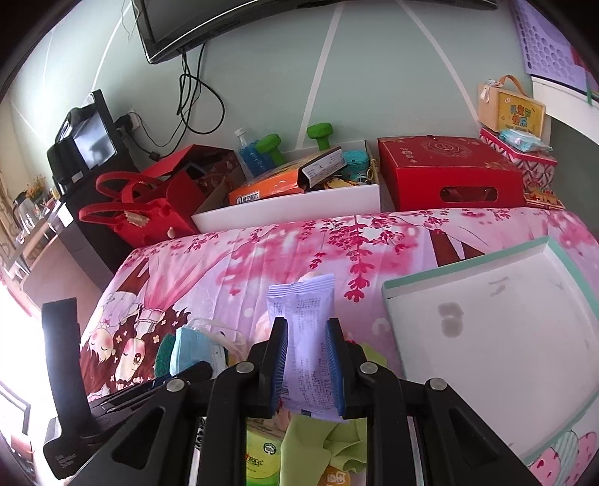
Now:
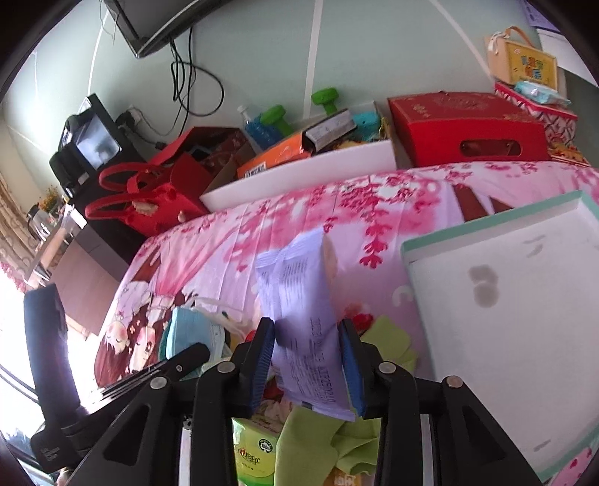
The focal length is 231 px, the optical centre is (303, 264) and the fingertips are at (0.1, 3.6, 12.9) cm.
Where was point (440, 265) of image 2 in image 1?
[414, 301]
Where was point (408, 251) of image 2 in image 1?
[388, 289]
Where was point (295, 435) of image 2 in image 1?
[297, 438]
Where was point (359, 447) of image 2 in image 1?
[347, 448]
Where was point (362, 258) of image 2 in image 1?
[347, 292]
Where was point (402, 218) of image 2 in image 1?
[383, 259]
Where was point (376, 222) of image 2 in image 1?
[360, 261]
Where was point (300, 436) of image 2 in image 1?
[300, 438]
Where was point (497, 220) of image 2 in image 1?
[467, 264]
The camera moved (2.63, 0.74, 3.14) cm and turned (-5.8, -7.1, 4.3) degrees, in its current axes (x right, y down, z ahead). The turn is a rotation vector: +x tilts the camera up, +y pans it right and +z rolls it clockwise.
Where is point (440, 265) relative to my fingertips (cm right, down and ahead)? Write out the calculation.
Match in image 1: (414, 301)
Lens distortion: too large to triangulate
Depth by eye ≈ 18.9 cm
Right of the camera ≈ 12.8 cm
Down from the camera ≈ 0.1 cm
Offset = (right, down, depth) − fingertips = (12.8, 0.1, 18.9) − (0.1, 3.6, 12.9) = (12.7, -3.5, 6.0) cm
If I closed now, would that point be between the fingertips? no
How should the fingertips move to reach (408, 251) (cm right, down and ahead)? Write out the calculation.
Match in image 1: (388, 289)
Lens distortion: too large to triangulate
Depth by eye ≈ 19.6 cm
Right of the camera ≈ 9.6 cm
Down from the camera ≈ -1.2 cm
Offset = (right, down, depth) − fingertips = (9.6, -1.2, 19.6) − (0.1, 3.6, 12.9) = (9.5, -4.8, 6.7) cm
If I closed now, would that point be between the fingertips? no
